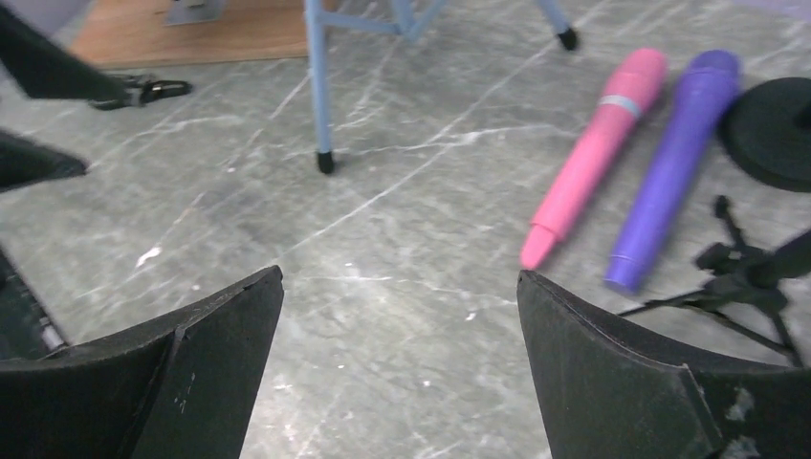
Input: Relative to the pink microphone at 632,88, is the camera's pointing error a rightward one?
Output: No
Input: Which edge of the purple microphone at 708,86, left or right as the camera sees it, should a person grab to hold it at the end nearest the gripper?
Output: Left
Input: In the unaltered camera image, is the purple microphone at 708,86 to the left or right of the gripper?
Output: Right
